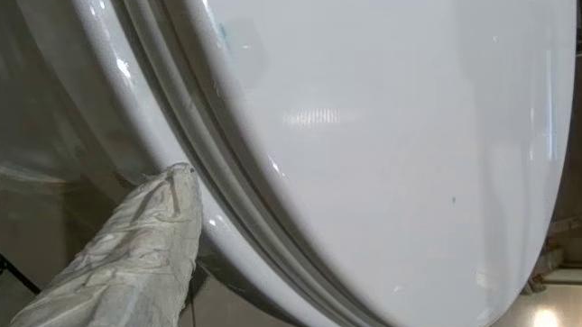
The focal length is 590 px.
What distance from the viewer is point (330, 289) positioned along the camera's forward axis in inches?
9.78

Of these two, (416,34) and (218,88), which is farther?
(416,34)

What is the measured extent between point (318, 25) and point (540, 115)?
0.21 metres

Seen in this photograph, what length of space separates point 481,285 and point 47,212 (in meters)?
0.47

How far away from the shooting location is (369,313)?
0.25 meters

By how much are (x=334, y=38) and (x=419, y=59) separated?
60 millimetres

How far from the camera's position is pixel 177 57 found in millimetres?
206

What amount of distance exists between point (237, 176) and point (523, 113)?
222 mm

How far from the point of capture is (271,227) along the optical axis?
0.753 feet

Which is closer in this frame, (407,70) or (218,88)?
(218,88)

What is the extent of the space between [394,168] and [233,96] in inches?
3.57

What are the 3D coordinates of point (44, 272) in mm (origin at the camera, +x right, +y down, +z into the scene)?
(-241, 110, 616)

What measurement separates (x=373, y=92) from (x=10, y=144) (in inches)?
17.22

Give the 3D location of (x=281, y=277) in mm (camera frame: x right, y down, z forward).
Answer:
(-3, 48, 251)

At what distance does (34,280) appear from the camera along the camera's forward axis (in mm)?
608

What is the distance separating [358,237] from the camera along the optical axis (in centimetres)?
24.1

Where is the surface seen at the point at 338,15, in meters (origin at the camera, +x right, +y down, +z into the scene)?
(0.020, -0.059, 0.242)

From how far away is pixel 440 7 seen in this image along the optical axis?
0.30 meters

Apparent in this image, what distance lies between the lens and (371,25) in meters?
0.26

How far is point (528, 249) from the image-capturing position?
349 mm
